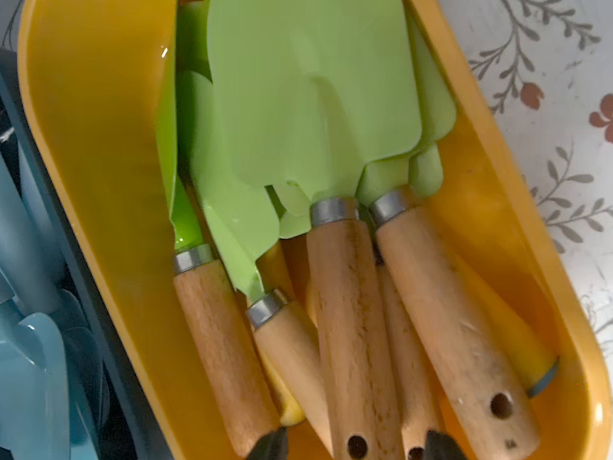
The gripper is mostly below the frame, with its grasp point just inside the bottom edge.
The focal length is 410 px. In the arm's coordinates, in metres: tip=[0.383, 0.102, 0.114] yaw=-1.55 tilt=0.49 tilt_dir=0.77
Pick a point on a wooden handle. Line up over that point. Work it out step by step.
Wooden handle: pixel (355, 352)
Where the gripper would land: (407, 374)
Gap right in the picture ≈ -0.014 m
Gap up in the picture ≈ 0.009 m
Picture right, in the arm's axes = (cos(yaw), sin(yaw)) = (cos(-1.55), sin(-1.55)) = (0.021, -1.000)
Picture up, in the arm's axes = (-sin(yaw), cos(yaw)) = (1.000, 0.021)
Move = gap right × picture right + gap up × picture up = -0.014 × (0.021, -1.000) + 0.009 × (1.000, 0.021) = (0.009, 0.014) m
Goal = tip + move = (0.383, 0.102) + (0.009, 0.014) = (0.392, 0.116) m
Distance to move = √(0.009² + 0.014²) = 0.017 m
Lined up to begin with (within 0.02 m)? 0.017 < 0.02, so yes
